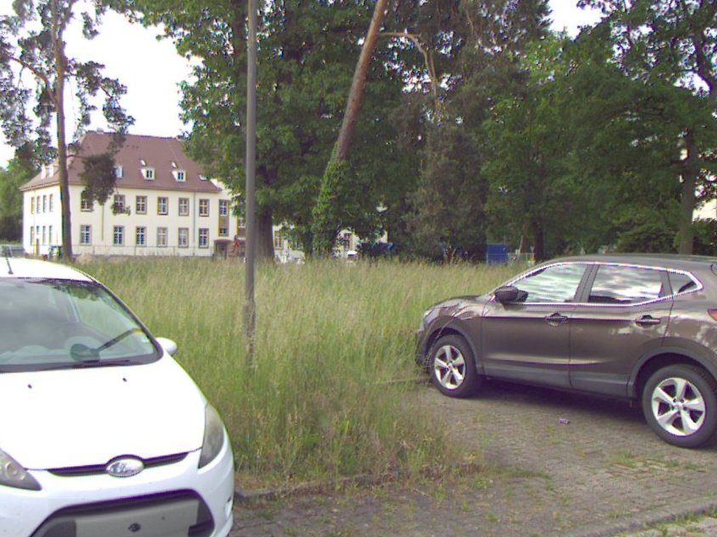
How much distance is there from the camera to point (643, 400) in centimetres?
783

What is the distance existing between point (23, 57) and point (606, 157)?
1274 inches

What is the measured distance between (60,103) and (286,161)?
685 inches

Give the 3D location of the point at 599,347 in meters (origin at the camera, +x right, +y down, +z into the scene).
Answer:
(2.19, 0.69, 8.17)

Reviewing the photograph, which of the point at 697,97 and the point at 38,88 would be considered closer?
the point at 697,97

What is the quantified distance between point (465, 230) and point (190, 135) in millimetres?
29630

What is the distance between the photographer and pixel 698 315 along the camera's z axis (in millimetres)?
7543

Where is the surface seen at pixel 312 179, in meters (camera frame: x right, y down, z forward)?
(-1.92, -3.50, 34.12)

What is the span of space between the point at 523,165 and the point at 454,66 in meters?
29.8

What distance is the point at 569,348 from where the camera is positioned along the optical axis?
850 centimetres

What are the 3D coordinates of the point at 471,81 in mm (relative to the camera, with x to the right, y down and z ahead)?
(3876, -6389, 30145)

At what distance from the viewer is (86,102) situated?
47526 millimetres

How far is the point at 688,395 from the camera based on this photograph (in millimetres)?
7537

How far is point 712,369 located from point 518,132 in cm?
5588

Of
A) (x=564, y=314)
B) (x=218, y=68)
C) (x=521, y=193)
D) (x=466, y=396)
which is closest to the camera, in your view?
(x=564, y=314)

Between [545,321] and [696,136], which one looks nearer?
[545,321]

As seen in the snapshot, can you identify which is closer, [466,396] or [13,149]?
[466,396]

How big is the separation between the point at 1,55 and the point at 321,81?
23.4 meters

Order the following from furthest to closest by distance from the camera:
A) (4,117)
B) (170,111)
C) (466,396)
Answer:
(4,117)
(170,111)
(466,396)

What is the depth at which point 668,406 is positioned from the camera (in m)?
7.71

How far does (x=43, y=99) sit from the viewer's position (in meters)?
47.5

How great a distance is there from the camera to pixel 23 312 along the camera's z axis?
6274 millimetres

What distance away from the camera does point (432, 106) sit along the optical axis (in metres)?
30.5
